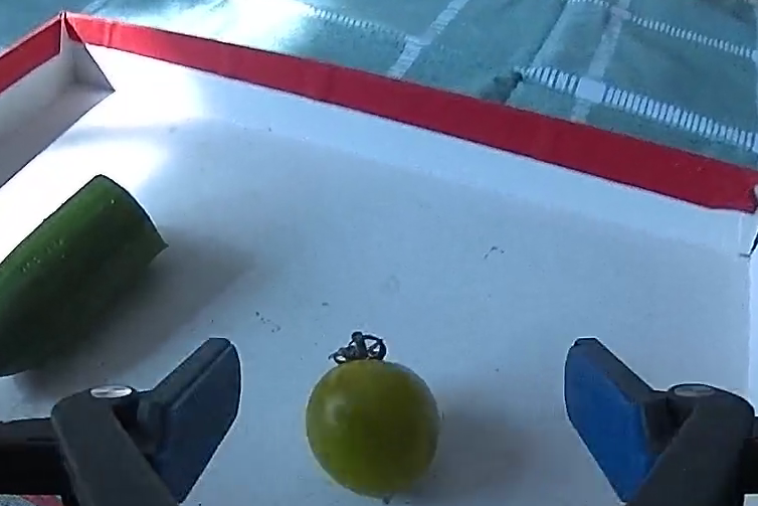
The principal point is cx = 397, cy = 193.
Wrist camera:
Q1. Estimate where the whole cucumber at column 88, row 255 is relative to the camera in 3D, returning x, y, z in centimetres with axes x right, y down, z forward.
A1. (-9.3, 2.4, 20.9)

